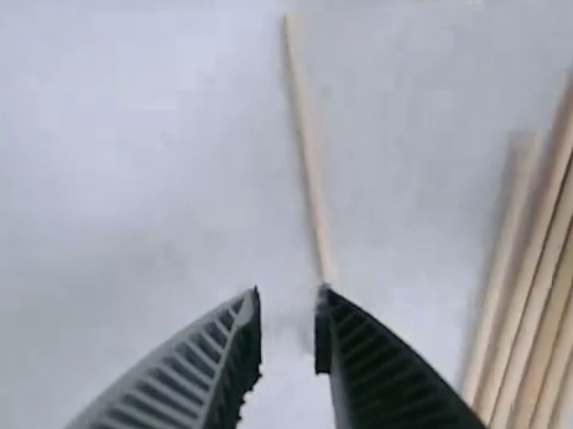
### From where this photo was taken, how far away is the spot at pixel (291, 338)?
Approximately 26.5 centimetres.

### From where this photo was taken, how far away is the spot at pixel (21, 273)?
Approximately 30.3 centimetres.

### From where this photo was taken, how far away is the spot at pixel (413, 272)?
Approximately 25.1 centimetres.

### From where this photo was taken, how far away is the spot at pixel (379, 275)?
Approximately 25.4 centimetres.

